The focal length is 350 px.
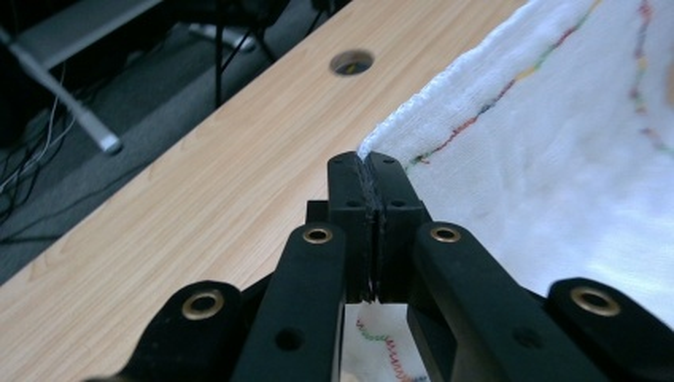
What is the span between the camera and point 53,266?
0.930 feet

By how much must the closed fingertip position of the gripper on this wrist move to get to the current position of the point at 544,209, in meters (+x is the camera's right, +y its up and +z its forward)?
(0.129, -0.016, 0.113)

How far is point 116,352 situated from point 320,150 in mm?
211

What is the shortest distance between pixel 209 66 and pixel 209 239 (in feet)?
5.45

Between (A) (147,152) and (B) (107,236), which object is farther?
(A) (147,152)

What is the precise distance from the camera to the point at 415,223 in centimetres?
8.3

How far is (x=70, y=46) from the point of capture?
1.46 metres

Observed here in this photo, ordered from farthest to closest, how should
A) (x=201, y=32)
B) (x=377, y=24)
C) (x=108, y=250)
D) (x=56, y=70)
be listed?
(x=201, y=32) → (x=56, y=70) → (x=377, y=24) → (x=108, y=250)

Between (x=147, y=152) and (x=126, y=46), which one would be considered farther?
(x=126, y=46)

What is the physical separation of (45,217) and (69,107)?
54.1 cm

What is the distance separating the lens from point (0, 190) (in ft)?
4.54

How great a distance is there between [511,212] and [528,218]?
1.6cm

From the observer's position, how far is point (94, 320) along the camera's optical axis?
0.812ft

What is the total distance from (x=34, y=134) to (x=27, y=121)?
0.277 feet

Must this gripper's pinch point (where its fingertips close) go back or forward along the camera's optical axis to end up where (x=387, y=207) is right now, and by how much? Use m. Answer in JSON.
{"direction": "back", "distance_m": 0.026}

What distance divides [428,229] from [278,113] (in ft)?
0.97

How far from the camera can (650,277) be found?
0.20 m

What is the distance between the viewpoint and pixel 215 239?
0.889ft

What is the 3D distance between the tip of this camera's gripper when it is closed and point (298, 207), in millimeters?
172

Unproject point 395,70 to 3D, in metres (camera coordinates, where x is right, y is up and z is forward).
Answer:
(0.060, 0.124, 0.356)

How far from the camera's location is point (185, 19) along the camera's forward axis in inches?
45.15

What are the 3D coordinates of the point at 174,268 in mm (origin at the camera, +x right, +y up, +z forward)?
(-124, -59, 262)

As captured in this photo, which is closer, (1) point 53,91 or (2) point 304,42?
(2) point 304,42

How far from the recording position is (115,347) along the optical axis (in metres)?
0.23

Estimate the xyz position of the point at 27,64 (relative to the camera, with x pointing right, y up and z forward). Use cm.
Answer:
(-121.9, 49.9, 135.1)

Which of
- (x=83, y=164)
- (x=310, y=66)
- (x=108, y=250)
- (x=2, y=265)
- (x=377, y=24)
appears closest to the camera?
(x=108, y=250)

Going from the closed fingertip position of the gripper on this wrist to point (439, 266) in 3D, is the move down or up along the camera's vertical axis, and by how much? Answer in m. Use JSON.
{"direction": "down", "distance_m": 0.019}
